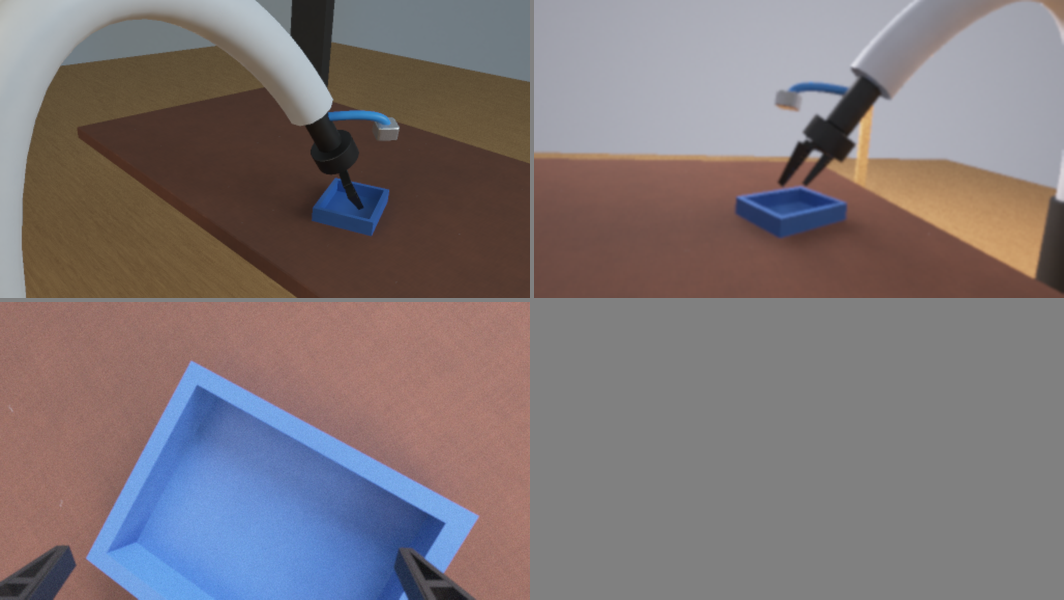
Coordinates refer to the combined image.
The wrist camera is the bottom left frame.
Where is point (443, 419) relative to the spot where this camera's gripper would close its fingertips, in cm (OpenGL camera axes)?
(8.7, 4.9, -3.2)

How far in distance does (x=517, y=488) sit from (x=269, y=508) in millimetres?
104

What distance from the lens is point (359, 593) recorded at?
5.44 inches

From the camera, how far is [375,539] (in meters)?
0.138

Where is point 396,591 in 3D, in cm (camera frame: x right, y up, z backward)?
(5.0, -5.3, -12.1)

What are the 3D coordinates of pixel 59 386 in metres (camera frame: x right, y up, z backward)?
(-0.117, 0.037, -0.182)

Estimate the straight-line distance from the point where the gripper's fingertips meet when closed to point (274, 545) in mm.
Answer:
46

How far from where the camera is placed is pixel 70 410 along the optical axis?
7.06 inches

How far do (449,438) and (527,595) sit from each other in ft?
0.226

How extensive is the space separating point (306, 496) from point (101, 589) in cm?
12.0

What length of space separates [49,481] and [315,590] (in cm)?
15.5

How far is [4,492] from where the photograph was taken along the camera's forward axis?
18.7 cm

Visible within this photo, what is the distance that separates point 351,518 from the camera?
0.141 meters

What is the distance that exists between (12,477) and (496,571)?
25.0 cm

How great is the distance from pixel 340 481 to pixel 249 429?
4.9 cm

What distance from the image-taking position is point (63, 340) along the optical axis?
0.599 ft

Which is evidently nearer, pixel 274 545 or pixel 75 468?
pixel 274 545

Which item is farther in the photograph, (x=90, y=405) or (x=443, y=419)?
(x=90, y=405)

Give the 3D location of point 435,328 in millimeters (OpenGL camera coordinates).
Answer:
(75, 54, -140)

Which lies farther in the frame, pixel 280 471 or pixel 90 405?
pixel 90 405

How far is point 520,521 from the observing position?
0.423 ft

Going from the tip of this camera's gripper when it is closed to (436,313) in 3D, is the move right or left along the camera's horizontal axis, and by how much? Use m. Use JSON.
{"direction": "right", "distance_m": 0.085}

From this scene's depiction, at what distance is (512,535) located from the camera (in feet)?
0.425

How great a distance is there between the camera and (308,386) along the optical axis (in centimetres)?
15.1
